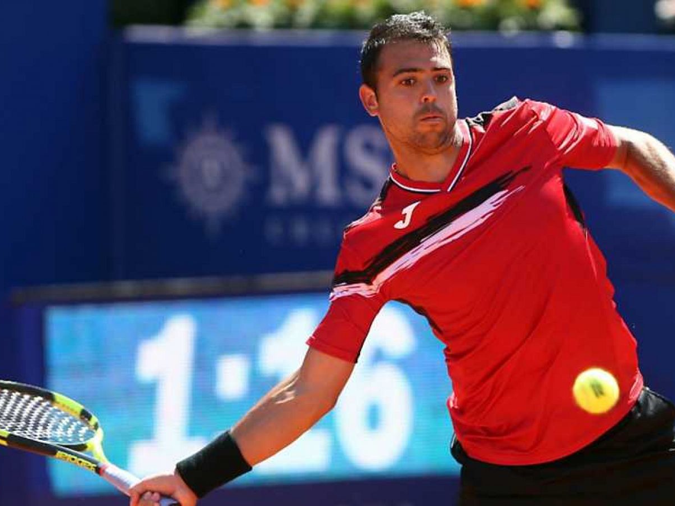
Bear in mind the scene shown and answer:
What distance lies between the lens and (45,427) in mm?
8877

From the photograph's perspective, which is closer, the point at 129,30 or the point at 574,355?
the point at 574,355

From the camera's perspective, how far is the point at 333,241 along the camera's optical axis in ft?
51.8

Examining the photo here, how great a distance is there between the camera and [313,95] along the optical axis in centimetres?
1584

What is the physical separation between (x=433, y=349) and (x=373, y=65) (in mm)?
4212

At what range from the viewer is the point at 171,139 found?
15.9 metres

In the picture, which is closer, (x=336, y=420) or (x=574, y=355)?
(x=574, y=355)

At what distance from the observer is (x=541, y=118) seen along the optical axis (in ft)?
27.6

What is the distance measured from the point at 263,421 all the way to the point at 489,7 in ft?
31.1

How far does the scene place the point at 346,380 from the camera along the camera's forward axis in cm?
813

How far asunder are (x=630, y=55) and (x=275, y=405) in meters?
7.99

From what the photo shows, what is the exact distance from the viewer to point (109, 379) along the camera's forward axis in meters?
12.2

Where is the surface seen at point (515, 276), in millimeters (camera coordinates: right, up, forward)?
(457, -61, 7984)

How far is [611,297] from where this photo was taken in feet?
27.0

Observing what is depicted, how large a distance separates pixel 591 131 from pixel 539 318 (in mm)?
772

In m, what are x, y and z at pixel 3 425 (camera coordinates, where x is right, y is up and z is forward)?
(-0.92, -0.48, 8.61)

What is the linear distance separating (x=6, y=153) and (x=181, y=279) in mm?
1357

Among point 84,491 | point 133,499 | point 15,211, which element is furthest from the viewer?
point 15,211

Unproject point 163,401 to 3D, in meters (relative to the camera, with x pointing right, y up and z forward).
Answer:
(-0.69, -0.59, 12.32)

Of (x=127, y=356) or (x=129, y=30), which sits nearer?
(x=127, y=356)

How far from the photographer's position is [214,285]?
41.2 feet

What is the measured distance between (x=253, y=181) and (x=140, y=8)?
4.68 metres

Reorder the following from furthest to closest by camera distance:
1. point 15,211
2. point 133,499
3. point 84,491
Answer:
point 15,211 > point 84,491 > point 133,499
